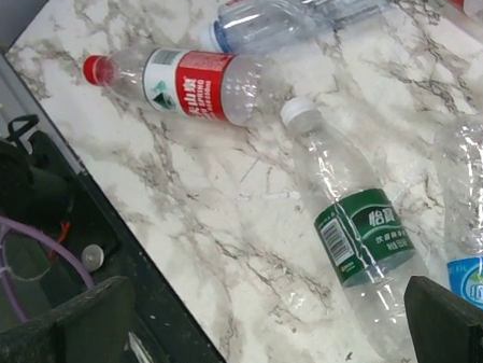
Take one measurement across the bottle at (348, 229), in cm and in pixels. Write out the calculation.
Actual size ~ 6.0 cm
Endpoints: (323, 242), (393, 207)
Apparent size = sqrt((393 - 323)**2 + (242 - 207)**2) = 78 px
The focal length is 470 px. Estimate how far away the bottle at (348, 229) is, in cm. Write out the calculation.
Depth = focal length * actual size / apparent size = 470 * 6.0 / 78 = 36.2 cm
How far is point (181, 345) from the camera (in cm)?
45.5
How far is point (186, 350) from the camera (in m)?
0.452
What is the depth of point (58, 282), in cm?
51.9
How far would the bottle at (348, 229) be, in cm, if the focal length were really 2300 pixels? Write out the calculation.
Depth = focal length * actual size / apparent size = 2300 * 6.0 / 78 = 176.9 cm
